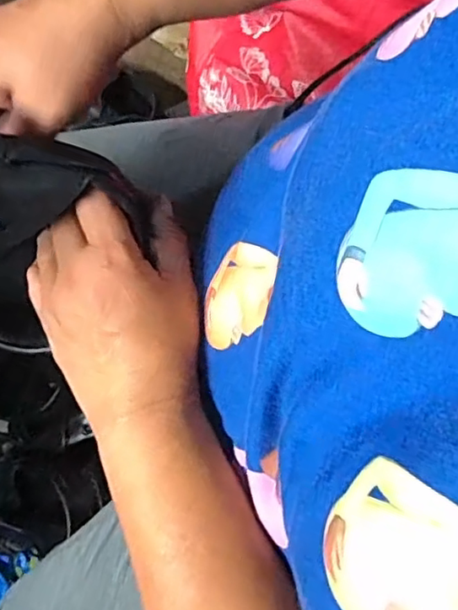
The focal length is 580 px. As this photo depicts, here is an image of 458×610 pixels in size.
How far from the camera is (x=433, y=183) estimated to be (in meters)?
0.17

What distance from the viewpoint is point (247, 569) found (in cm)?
26.0

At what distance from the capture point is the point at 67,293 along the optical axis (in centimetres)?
27.7

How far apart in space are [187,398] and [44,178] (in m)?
0.13

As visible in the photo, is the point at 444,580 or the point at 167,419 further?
the point at 167,419

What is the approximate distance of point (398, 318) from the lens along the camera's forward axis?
0.19 meters

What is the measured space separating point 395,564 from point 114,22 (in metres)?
0.24

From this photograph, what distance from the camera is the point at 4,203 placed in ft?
0.83

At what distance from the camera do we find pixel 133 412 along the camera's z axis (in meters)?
0.28

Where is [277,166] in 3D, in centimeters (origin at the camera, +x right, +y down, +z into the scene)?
(2.4, -7.3, 29.7)

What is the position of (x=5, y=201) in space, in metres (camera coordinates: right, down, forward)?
(-0.105, -0.048, 0.253)

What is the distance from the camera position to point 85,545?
431 mm

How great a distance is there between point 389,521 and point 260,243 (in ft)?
0.43

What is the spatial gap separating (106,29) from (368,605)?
0.24 m

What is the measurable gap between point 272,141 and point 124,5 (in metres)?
0.11

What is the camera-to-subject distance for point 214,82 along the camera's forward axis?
64.7 cm

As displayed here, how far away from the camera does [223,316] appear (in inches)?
11.36

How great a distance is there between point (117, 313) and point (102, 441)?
66mm

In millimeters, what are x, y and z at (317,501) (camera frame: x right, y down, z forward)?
(29, 67, 217)
